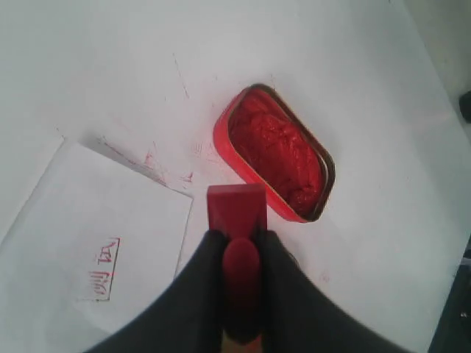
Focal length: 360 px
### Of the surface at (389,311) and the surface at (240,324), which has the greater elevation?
the surface at (240,324)

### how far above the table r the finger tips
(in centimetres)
14.7 cm

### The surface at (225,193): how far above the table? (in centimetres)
15.3 cm

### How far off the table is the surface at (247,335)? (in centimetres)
16.1 cm

